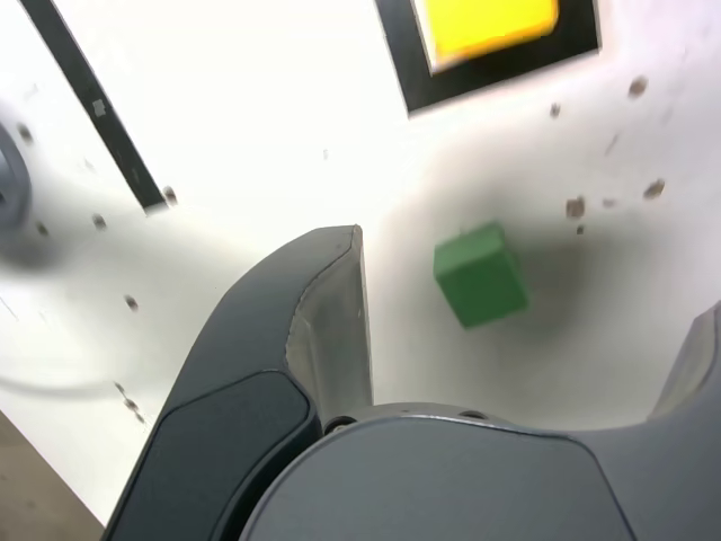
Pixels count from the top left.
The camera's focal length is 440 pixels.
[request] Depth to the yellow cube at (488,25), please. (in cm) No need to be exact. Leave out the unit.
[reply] 20
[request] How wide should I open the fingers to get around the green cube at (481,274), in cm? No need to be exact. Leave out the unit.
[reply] 4
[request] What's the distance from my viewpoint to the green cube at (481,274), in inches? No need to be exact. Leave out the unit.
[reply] 9
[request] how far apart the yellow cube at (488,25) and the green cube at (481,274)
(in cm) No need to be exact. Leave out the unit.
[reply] 12
